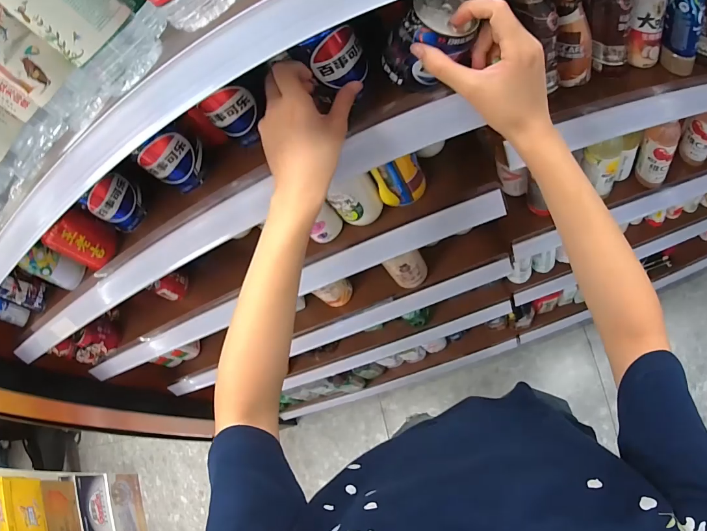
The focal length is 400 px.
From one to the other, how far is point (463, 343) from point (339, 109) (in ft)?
3.586

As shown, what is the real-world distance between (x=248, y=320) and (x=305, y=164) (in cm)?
14.1

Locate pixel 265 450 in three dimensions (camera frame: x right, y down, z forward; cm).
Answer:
(-7.5, 15.4, 30.3)

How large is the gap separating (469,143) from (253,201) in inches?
13.00

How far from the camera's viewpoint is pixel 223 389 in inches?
13.28

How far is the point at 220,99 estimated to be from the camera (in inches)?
14.19

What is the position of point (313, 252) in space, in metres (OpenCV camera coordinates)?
(-0.060, -0.020, 0.592)

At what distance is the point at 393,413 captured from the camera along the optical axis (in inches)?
58.95

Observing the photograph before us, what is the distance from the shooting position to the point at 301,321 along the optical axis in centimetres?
89.7

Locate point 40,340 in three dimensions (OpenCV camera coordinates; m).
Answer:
(-0.588, 0.122, 0.565)

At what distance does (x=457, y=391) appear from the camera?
1429 millimetres

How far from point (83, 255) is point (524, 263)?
0.886 meters

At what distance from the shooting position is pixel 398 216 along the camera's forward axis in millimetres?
570

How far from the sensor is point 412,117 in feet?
1.192

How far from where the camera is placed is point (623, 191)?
2.121 feet

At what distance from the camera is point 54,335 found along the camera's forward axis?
550 mm
